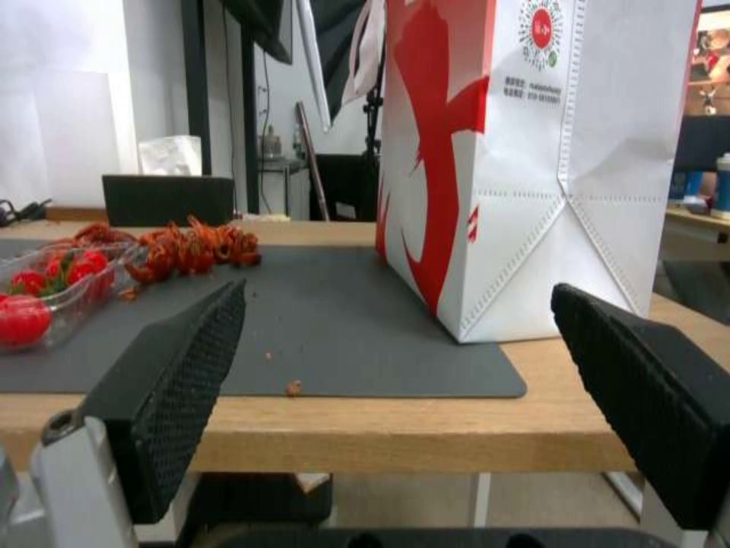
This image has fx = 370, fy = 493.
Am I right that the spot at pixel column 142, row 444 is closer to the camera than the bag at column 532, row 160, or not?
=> yes
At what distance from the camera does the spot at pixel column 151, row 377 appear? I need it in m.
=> 0.078 metres
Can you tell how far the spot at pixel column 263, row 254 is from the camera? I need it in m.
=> 0.565 metres
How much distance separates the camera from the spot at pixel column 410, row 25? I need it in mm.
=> 372 millimetres
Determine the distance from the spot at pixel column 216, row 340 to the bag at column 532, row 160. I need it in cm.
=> 27.4 centimetres
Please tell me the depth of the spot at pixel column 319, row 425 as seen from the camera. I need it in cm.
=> 22.0 centimetres
